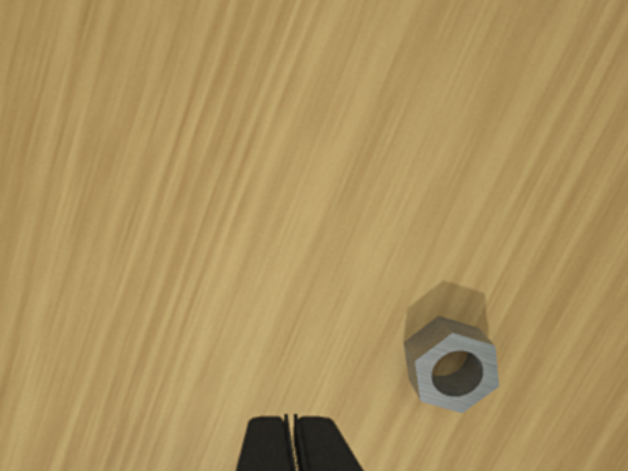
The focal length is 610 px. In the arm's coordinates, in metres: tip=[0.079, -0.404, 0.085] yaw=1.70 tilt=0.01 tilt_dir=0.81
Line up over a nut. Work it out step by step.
Nut: pixel (460, 381)
Where the gripper would land: (259, 248)
Gap right in the picture ≈ 0.068 m
Gap up in the picture ≈ -0.045 m
Picture right, in the arm's axes = (cos(yaw), sin(yaw)) = (cos(1.70), sin(1.70)) = (-0.129, 0.992)
Picture up, in the arm's axes = (-sin(yaw), cos(yaw)) = (-0.992, -0.129)
Move = gap right × picture right + gap up × picture up = 0.068 × (-0.129, 0.992) + (-0.045) × (-0.992, -0.129) = (0.036, 0.073) m
Target = tip + move = (0.079, -0.404) + (0.036, 0.073) = (0.115, -0.331) m
Length of the move = √(0.036² + 0.073²) = 0.081 m
Lined up already (within 0.02 m)? 0.081 ≥ 0.02, so no
